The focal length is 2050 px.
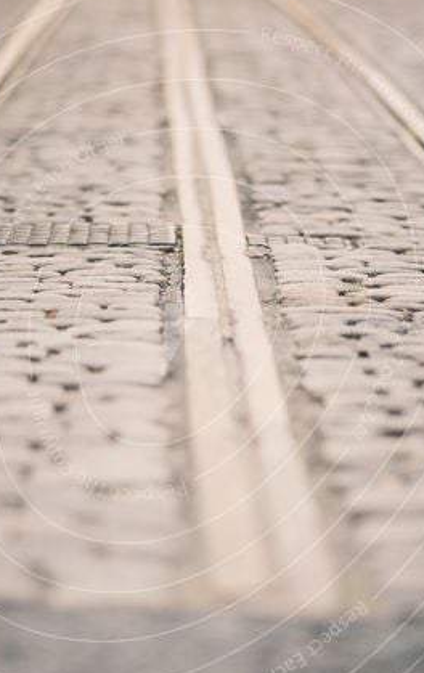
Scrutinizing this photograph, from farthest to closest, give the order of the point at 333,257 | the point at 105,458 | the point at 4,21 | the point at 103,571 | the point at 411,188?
the point at 4,21, the point at 411,188, the point at 333,257, the point at 105,458, the point at 103,571

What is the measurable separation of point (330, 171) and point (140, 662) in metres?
6.02

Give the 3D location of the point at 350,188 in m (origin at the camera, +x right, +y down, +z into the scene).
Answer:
(0.61, -0.65, 9.10)

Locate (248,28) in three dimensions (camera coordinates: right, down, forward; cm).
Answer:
(28, -238, 1592)

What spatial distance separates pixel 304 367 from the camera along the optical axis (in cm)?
594

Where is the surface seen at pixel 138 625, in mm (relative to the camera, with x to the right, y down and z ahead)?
(-140, 554, 3924)

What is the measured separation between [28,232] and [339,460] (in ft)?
10.8

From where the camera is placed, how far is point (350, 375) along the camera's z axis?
5862 mm

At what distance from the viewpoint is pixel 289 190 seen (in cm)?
904

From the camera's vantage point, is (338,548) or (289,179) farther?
(289,179)

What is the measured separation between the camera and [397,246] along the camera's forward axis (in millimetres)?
7880

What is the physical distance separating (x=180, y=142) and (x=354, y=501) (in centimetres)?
575

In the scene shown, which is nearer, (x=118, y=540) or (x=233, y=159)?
(x=118, y=540)

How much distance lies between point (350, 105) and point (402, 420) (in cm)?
655

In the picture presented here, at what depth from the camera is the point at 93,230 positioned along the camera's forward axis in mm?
8127

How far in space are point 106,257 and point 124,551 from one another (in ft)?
10.7

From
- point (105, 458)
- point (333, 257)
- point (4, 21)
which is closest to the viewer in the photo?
point (105, 458)

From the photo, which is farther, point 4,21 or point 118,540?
point 4,21

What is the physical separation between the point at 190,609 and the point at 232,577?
0.76 feet

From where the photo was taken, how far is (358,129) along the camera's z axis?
10.9 metres

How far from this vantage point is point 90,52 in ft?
46.4

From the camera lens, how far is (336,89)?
12481mm

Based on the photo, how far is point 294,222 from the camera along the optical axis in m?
8.27
